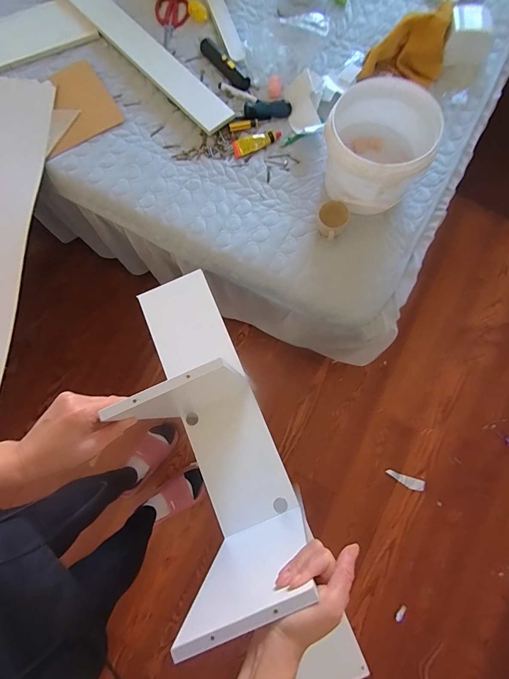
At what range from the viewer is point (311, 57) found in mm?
804

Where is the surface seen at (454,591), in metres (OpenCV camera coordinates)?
(0.582, 0.733, 0.992)

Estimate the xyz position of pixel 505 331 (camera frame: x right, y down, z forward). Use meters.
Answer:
(0.845, -0.027, 1.149)

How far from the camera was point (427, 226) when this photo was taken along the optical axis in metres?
0.718

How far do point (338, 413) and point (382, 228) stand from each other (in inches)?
23.55

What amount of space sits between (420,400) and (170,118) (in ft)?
3.496

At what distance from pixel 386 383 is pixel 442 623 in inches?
27.20

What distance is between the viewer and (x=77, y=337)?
3.605ft

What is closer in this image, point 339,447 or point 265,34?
point 265,34

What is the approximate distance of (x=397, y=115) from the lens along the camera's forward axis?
65.9cm

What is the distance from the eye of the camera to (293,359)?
1.090 meters

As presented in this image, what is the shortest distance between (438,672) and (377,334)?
1.004 meters

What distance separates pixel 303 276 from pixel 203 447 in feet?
1.295

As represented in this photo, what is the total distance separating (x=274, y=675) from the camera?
29.3cm

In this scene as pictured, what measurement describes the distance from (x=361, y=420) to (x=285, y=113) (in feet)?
2.867

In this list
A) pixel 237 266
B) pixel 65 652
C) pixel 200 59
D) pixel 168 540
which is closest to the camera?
pixel 65 652

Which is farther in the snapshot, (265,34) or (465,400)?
(465,400)

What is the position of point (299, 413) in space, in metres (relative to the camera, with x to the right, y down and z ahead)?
(0.143, 0.235, 1.080)

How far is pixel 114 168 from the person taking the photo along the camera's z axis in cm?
74.8

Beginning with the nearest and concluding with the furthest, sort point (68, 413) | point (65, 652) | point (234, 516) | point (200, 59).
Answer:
point (68, 413)
point (65, 652)
point (234, 516)
point (200, 59)

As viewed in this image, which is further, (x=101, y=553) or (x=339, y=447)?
(x=339, y=447)

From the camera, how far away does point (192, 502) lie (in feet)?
3.314

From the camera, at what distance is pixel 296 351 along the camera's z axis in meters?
1.091
